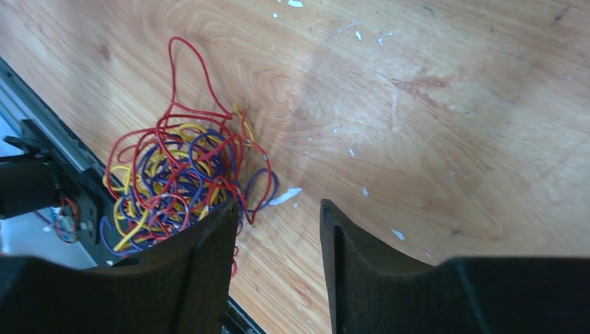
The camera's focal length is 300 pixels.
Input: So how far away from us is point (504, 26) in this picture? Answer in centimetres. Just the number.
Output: 10.8
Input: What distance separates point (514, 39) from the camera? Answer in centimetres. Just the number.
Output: 10.7
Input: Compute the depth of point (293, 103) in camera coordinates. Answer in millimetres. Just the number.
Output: 166
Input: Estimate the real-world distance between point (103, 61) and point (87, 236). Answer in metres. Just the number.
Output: 0.224
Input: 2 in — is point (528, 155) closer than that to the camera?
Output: no
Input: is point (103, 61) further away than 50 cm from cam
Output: no
